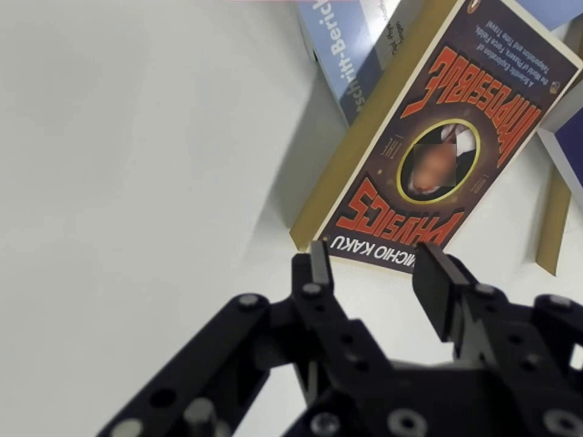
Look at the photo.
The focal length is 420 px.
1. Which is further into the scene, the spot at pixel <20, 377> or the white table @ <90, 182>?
The spot at pixel <20, 377>
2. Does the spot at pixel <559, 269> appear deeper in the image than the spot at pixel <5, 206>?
Yes
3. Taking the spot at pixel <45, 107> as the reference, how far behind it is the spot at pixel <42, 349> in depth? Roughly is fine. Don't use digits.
Eight centimetres
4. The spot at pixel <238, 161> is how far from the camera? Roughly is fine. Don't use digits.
Twenty-eight centimetres
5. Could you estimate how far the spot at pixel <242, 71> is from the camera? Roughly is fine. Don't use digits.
Twenty-six centimetres
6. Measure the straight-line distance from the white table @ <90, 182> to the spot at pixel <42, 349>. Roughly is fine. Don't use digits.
Fifteen centimetres
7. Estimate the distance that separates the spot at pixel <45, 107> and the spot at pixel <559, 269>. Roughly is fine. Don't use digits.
Forty-four centimetres
